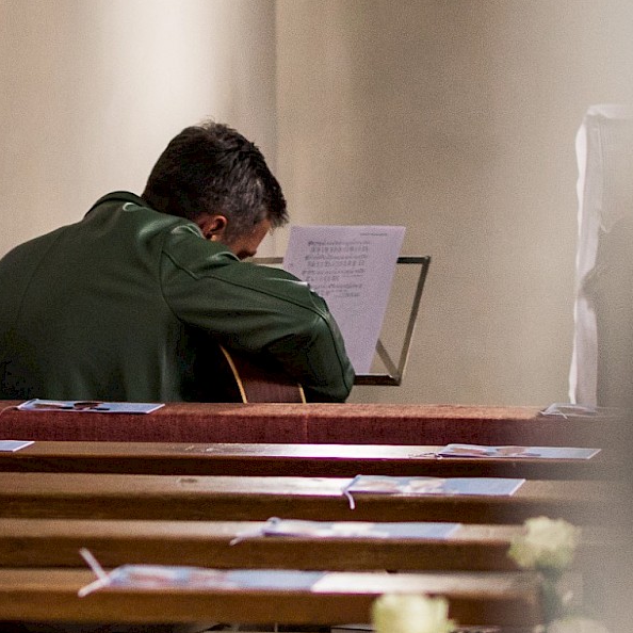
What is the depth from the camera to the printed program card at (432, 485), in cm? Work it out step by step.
Edge pixels: (345, 484), (519, 488)
Actual span parallel to the image plane ≈ 23.0 cm
Span in pixels = √((519 − 345)² + (488 − 484)²) = 174 px
Focal length ≈ 4250 px
Depth = focal length × actual span ÷ span in pixels = 4250 × 23.0 ÷ 174 = 561.8 cm
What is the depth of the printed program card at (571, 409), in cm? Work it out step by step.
Edge pixels: (541, 410), (601, 410)
Actual span parallel to the image plane ≈ 10.5 cm
Span in pixels = 601 − 541 = 60 px
Depth = focal length × actual span ÷ span in pixels = 4250 × 10.5 ÷ 60 = 743.8 cm
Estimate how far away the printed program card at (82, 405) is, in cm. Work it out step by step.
Edge pixels: (18, 404), (161, 408)
Actual span parallel to the image plane ≈ 25.1 cm
Span in pixels = √((161 − 18)² + (408 − 404)²) = 143 px
Depth = focal length × actual span ÷ span in pixels = 4250 × 25.1 ÷ 143 = 746.0 cm
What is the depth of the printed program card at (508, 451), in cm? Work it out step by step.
Edge pixels: (437, 450), (598, 455)
Actual span parallel to the image plane ≈ 24.4 cm
Span in pixels = √((598 − 437)² + (455 − 450)²) = 161 px
Depth = focal length × actual span ÷ span in pixels = 4250 × 24.4 ÷ 161 = 644.1 cm
